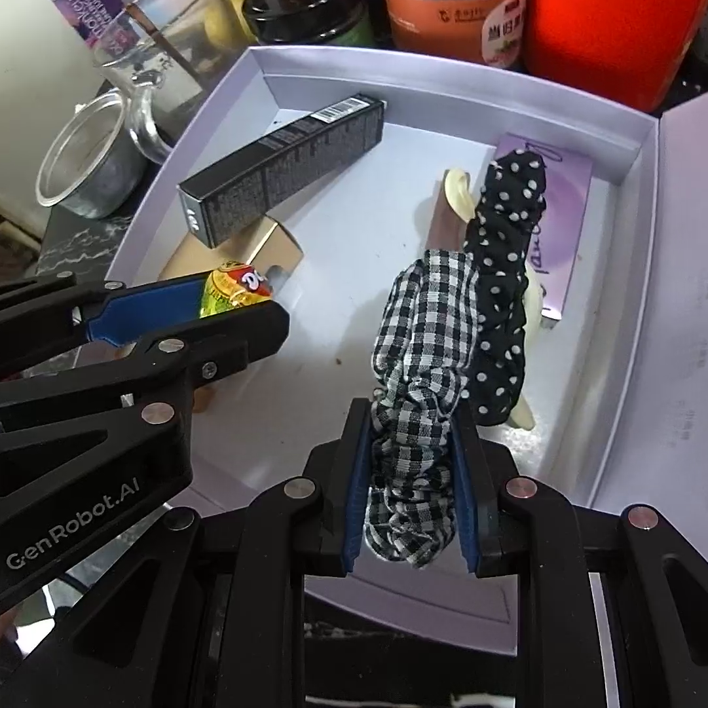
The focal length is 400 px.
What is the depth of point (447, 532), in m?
0.10
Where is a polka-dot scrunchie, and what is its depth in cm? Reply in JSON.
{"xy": [511, 206], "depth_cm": 13.2}
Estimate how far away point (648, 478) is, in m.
0.09
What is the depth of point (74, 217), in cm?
24.7
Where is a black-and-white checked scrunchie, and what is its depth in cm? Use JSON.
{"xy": [427, 333], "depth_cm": 11.3}
